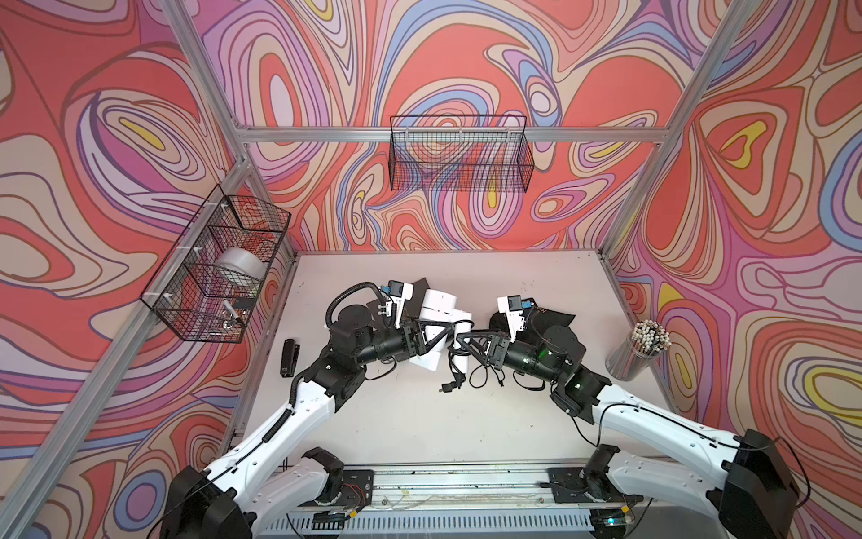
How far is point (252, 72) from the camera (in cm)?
80.6
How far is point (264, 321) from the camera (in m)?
1.085
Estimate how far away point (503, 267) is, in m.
1.204
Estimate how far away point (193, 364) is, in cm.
77.1
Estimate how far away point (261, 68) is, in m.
0.804
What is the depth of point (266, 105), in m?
0.865
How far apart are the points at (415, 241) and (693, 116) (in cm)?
88.2
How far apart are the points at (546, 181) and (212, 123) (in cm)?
94.1
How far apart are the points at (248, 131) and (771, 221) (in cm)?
122.2
